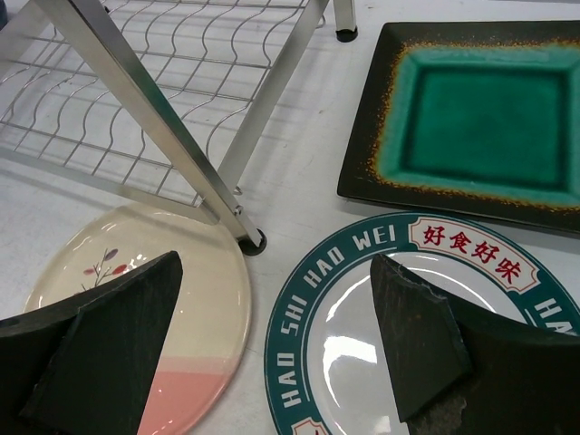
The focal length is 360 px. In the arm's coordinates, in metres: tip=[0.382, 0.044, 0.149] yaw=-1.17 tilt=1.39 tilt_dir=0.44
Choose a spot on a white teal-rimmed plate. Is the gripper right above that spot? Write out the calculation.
White teal-rimmed plate: pixel (324, 362)
Where the gripper would land: (318, 325)
Gap right in the image ≈ 0.004 m
Gap up in the image ≈ -0.026 m
Image right, in the arm's axes = (cos(yaw), sin(yaw)) = (cos(-1.17), sin(-1.17)) = (0.390, -0.921)
Image up, in the arm's axes = (-sin(yaw), cos(yaw)) = (0.921, 0.390)
Move = gap right · image right + gap up · image up = 0.004 · (0.390, -0.921) + (-0.026) · (0.921, 0.390) = (-0.022, -0.014) m
Goal = tip + move = (0.382, 0.044) + (-0.022, -0.014) = (0.360, 0.030) m
Length of the move = √((-0.022)² + (-0.014)²) = 0.026 m
Lined up (within 0.02 m)? 0.026 ≥ 0.02, so no
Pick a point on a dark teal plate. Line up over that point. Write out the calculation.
Dark teal plate: pixel (466, 127)
Where the gripper would land: (318, 325)
Gap right in the image ≈ 0.131 m
Gap up in the image ≈ 0.156 m
Image right, in the arm's axes = (cos(yaw), sin(yaw)) = (cos(-1.17), sin(-1.17)) = (0.390, -0.921)
Image up, in the arm's axes = (-sin(yaw), cos(yaw)) = (0.921, 0.390)
Move = gap right · image right + gap up · image up = 0.131 · (0.390, -0.921) + 0.156 · (0.921, 0.390) = (0.195, -0.060) m
Goal = tip + move = (0.382, 0.044) + (0.195, -0.060) = (0.577, -0.016) m
Length of the move = √(0.195² + (-0.060)²) = 0.204 m
Lined up already (within 0.02 m)? 0.204 ≥ 0.02, so no
